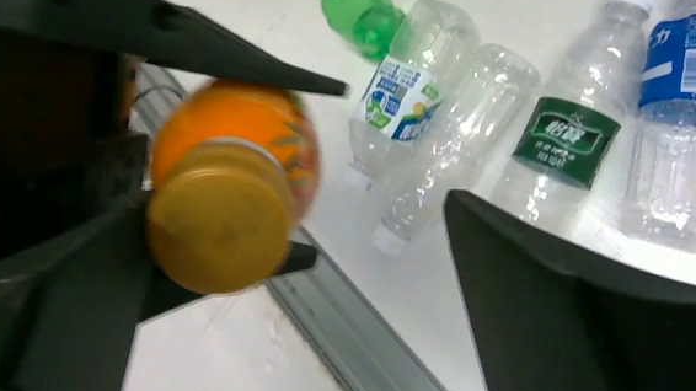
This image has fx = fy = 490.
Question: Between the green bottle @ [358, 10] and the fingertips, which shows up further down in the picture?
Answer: the fingertips

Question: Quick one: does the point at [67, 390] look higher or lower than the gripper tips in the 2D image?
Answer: lower

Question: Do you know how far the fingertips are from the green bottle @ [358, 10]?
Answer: 0.328 meters

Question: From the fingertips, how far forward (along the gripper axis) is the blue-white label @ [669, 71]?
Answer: 0.170 meters

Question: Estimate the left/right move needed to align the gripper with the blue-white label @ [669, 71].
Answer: right: 0.260 meters

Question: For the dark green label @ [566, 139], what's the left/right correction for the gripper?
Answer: right: 0.200 meters

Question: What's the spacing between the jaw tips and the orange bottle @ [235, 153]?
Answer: 0.031 meters

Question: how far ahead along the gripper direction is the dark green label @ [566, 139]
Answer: 0.152 meters

